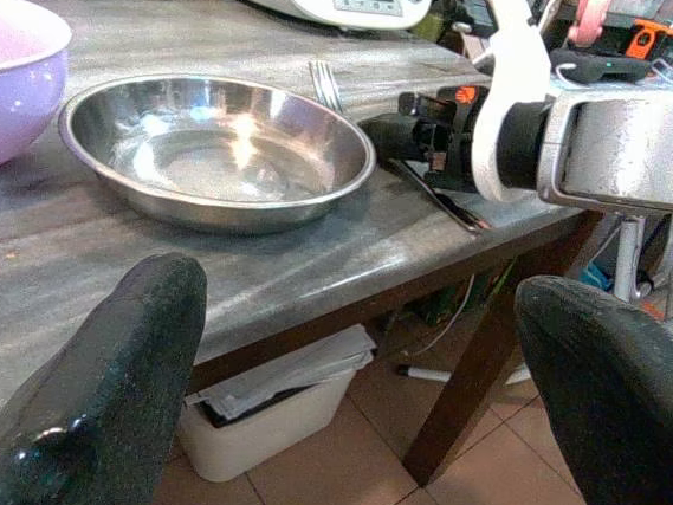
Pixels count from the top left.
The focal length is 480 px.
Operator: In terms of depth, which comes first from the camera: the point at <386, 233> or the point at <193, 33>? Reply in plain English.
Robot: The point at <386, 233> is closer.
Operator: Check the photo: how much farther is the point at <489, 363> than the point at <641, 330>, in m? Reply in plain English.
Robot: Estimated 0.618m.
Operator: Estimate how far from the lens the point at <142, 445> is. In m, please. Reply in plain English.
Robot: I'd estimate 0.068m.
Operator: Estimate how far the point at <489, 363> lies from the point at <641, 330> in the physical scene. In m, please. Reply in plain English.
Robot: Estimated: 0.659m.
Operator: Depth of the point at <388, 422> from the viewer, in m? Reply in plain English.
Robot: The depth is 0.994m.
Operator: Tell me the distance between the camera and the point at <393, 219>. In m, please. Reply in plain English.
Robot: The point at <393, 219> sits about 0.266m away.
